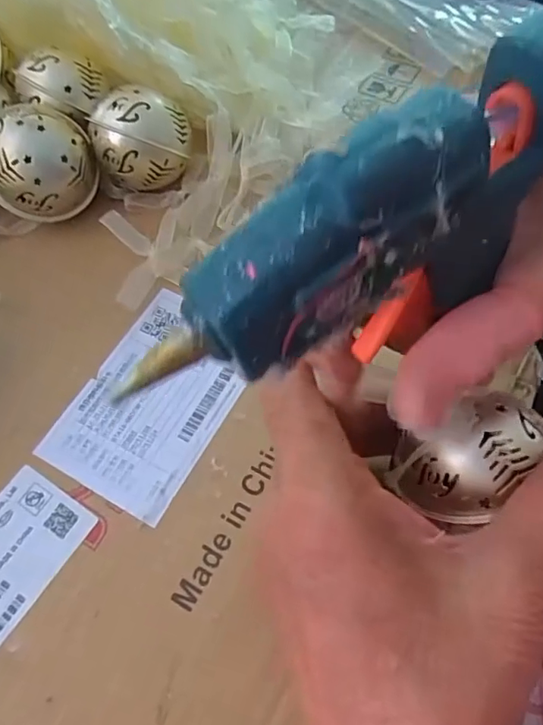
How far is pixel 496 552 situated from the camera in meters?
0.154

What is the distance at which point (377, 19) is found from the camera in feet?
1.256

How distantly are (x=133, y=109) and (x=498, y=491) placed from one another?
0.246 meters

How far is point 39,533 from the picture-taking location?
0.753ft

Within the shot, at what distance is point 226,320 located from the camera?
10.8cm

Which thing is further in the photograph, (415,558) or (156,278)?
(156,278)

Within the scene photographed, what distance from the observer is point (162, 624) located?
0.695ft

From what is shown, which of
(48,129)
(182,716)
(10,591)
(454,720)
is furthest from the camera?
(48,129)

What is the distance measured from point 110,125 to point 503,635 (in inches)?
10.86

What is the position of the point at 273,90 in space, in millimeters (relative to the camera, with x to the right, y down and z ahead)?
(1, -160, 316)

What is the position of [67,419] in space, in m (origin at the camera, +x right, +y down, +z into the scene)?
(-0.096, 0.027, 0.253)

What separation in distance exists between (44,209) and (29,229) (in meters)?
0.023

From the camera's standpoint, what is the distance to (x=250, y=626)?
0.686ft

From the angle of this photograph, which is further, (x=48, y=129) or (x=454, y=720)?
(x=48, y=129)

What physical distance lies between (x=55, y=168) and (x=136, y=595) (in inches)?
8.32

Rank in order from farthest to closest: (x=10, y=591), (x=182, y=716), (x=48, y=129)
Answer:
(x=48, y=129) → (x=10, y=591) → (x=182, y=716)

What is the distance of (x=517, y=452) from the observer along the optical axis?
7.08 inches

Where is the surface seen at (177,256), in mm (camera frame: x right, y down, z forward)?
(-50, -57, 287)

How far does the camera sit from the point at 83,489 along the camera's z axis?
0.780ft

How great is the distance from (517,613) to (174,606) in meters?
0.130

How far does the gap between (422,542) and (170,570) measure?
0.113 m

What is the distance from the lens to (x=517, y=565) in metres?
0.151

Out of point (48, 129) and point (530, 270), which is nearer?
point (530, 270)
